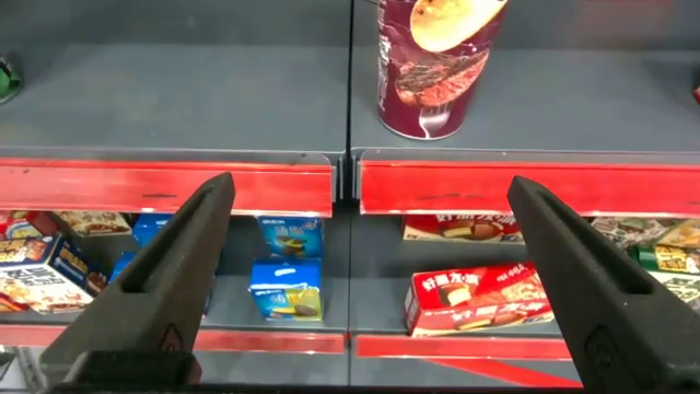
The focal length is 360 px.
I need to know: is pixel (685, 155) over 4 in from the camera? Yep.
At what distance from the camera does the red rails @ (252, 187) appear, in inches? 9.7
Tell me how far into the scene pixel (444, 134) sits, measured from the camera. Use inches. 9.4
